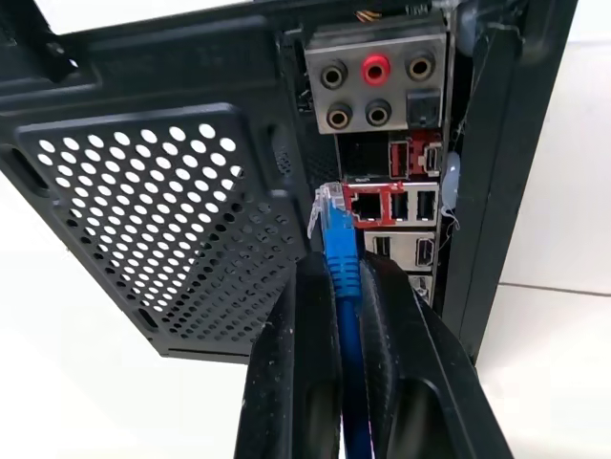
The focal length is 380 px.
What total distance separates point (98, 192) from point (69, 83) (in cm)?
4.5

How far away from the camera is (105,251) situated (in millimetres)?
178

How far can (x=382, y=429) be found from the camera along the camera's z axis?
64 millimetres

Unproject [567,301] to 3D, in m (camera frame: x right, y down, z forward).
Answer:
(0.149, 0.040, 0.209)

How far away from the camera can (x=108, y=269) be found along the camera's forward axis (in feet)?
0.622

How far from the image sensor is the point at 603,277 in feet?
0.695

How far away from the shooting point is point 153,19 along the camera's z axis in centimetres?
10.3

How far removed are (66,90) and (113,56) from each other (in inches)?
0.94

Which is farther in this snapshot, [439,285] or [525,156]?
[439,285]

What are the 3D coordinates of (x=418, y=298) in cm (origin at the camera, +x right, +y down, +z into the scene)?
(2.3, 1.3, 7.3)

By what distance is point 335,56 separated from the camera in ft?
0.335

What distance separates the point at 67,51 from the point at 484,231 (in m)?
0.149

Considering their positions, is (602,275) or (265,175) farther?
(602,275)

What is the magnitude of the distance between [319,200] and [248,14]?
5.6 cm

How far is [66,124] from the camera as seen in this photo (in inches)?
5.15

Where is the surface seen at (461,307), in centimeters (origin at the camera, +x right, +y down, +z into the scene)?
(7.1, 3.4, 16.6)

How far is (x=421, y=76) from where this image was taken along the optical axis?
101 millimetres

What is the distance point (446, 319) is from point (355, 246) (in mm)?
101

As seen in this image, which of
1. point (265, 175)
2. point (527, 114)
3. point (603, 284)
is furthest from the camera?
point (603, 284)

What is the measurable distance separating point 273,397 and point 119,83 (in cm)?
10.6

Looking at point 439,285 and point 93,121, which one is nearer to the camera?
point 93,121

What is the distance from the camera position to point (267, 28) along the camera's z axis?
0.100 metres

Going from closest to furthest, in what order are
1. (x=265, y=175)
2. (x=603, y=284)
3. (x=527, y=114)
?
(x=527, y=114)
(x=265, y=175)
(x=603, y=284)
